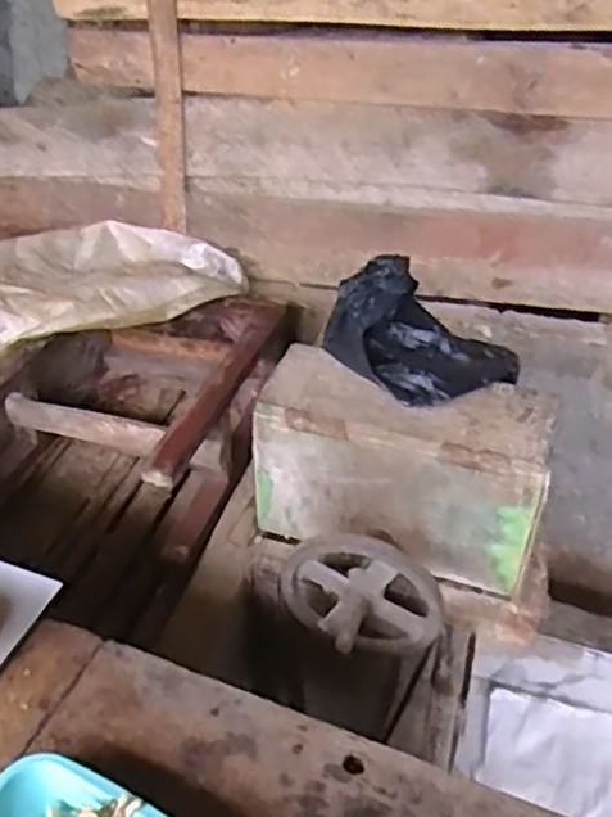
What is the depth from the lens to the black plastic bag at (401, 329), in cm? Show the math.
Edge pixels: (373, 258), (515, 383)
Actual size parallel to the image plane ~ 23.6 cm
Size in pixels = sqrt((515 - 373)**2 + (383 - 258)**2) = 189 px
Focal length ~ 840 px
Depth = focal length * actual size / size in pixels = 840 * 23.6 / 189 = 104.9 cm
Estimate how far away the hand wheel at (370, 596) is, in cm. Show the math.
Edge pixels: (280, 594), (442, 594)
Actual size parallel to the image plane ~ 19.7 cm
Size in pixels = 442 - 280 = 162 px
Depth = focal length * actual size / size in pixels = 840 * 19.7 / 162 = 102.1 cm
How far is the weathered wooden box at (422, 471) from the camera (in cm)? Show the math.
Edge pixels: (253, 434), (546, 500)
Actual size parallel to the image plane ~ 38.4 cm
Size in pixels = sqrt((546 - 253)**2 + (500 - 434)**2) = 300 px
Depth = focal length * actual size / size in pixels = 840 * 38.4 / 300 = 107.5 cm
